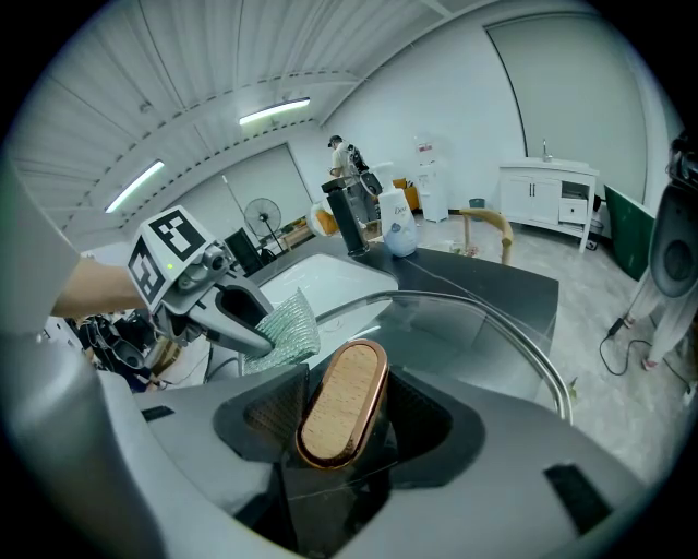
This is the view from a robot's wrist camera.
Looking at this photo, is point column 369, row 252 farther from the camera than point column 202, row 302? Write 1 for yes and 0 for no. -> 1
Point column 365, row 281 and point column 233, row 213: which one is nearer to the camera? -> point column 365, row 281
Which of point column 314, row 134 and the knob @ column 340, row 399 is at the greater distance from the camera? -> point column 314, row 134
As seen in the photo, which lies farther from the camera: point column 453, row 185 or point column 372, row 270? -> point column 453, row 185
